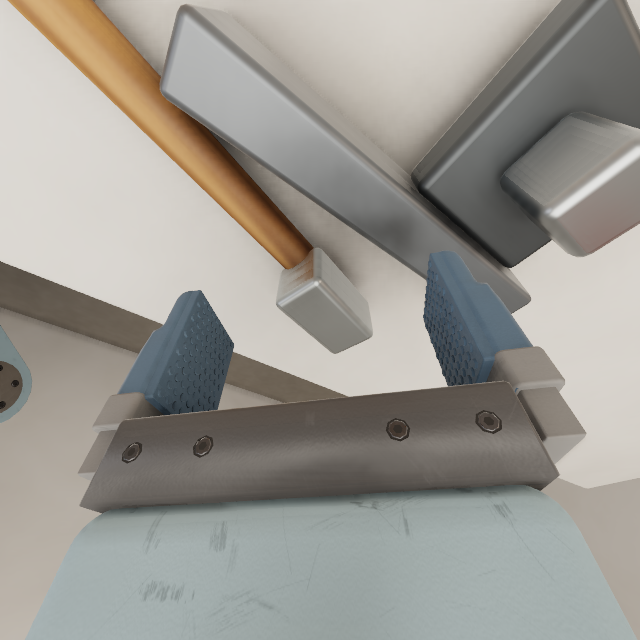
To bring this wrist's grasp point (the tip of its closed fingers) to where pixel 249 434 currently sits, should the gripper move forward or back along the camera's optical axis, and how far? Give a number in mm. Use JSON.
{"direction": "back", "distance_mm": 66}

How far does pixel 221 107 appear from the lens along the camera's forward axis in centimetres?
11.0

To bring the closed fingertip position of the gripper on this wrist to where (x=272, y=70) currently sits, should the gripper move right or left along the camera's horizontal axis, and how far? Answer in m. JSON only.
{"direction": "left", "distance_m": 0.017}

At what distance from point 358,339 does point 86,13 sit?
19.5 cm

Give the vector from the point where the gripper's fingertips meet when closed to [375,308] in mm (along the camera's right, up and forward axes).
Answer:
(51, 4, 128)

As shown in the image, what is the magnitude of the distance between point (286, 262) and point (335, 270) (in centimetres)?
3.2

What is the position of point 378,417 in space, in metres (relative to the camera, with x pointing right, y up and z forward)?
(0.013, -0.021, 0.062)

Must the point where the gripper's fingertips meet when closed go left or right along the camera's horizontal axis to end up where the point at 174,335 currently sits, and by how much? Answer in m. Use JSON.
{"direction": "left", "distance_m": 0.052}

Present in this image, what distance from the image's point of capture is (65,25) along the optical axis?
11.0 centimetres

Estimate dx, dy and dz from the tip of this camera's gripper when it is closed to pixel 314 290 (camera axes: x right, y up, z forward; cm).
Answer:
(-0.2, 1.0, 3.5)

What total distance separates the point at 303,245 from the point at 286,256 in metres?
0.013

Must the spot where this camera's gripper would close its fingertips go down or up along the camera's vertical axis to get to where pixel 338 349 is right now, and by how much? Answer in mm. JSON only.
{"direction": "down", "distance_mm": 28}

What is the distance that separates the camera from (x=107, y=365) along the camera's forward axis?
139.9 cm

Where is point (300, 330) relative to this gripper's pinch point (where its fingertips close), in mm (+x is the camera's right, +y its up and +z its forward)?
(-18, -17, 149)

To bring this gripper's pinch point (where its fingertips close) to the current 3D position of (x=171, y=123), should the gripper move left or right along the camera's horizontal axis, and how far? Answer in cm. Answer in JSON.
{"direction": "left", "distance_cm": 6.8}

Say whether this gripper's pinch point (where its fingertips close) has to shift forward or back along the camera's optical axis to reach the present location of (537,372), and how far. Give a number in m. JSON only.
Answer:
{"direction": "back", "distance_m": 0.063}

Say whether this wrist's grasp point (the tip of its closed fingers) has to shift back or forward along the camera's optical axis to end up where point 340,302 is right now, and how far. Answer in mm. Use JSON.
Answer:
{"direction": "forward", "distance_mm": 43}

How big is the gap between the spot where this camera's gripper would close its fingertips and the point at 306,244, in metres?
0.070

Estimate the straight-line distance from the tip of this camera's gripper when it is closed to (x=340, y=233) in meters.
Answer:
0.095

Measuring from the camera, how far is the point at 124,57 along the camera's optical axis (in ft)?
0.390
